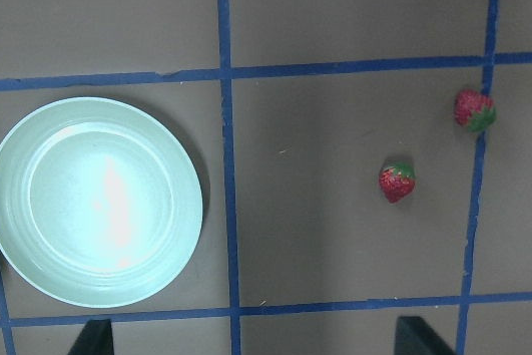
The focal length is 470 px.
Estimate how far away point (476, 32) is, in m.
0.42
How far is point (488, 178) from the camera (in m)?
0.45
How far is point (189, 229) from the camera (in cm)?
44.0
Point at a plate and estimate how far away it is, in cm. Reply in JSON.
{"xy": [94, 198], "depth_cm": 44.5}
